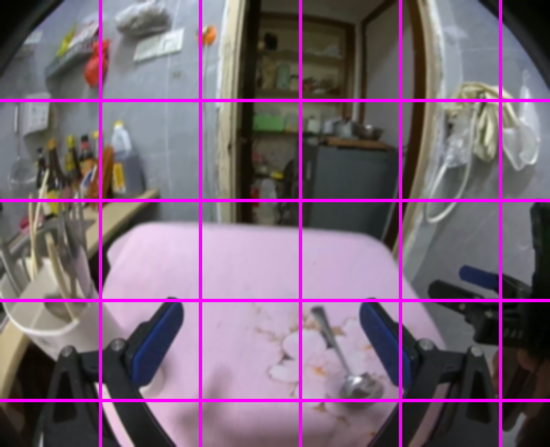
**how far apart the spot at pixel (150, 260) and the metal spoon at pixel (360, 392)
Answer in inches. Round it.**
Roughly 13 inches.

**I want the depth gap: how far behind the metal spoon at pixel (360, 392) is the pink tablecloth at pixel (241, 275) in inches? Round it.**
Just about 6 inches.

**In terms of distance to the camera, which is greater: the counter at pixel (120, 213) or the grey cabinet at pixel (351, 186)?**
The grey cabinet is the farther one.

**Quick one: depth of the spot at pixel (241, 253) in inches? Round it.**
Approximately 14 inches.

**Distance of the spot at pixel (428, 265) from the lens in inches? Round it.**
I'd estimate 28 inches.

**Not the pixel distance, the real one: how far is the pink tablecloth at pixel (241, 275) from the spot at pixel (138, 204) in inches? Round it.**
About 17 inches.

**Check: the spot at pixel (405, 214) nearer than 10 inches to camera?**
no

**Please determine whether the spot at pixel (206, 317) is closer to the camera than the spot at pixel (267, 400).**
no

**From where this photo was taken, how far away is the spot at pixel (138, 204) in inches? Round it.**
The depth is 20 inches.

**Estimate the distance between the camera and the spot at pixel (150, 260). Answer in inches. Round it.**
11 inches from the camera.

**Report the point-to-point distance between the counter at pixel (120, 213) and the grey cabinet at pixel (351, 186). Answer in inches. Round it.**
approx 39 inches

